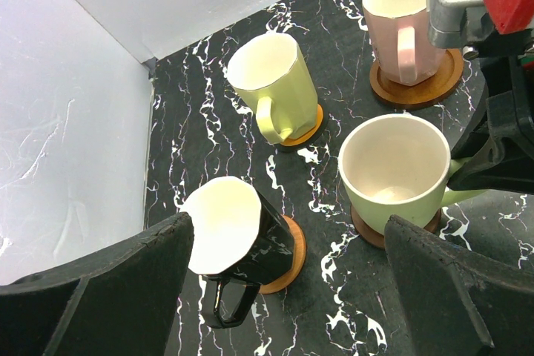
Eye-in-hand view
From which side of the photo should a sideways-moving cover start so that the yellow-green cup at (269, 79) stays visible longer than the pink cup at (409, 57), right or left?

right

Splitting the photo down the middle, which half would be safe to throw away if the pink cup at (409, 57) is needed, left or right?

left

